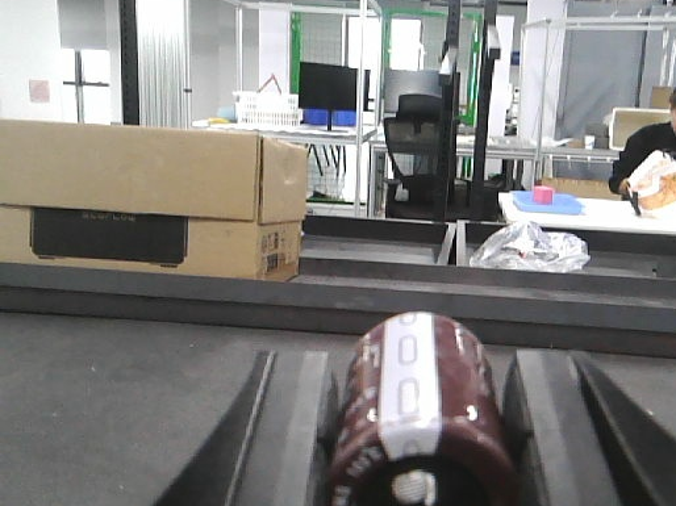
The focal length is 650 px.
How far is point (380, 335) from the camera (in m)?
0.116
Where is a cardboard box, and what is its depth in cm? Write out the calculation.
Position in the image: (95, 196)
Endpoints: (147, 270), (155, 127)
Apparent span = sqrt((155 - 147)^2 + (270 - 127)^2) = 143 px
Actual span ≈ 21.3 cm
Depth = focal length * actual span / apparent span = 650 * 21.3 / 143 = 96.8 cm
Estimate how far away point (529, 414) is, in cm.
9.2
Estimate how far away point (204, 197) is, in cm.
95.3
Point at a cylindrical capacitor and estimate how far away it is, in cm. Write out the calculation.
Position in the image: (422, 469)
Endpoints: (339, 435), (503, 435)
Apparent span = 503 - 339 = 164 px
Actual span ≈ 2.3 cm
Depth = focal length * actual span / apparent span = 650 * 2.3 / 164 = 9.1 cm
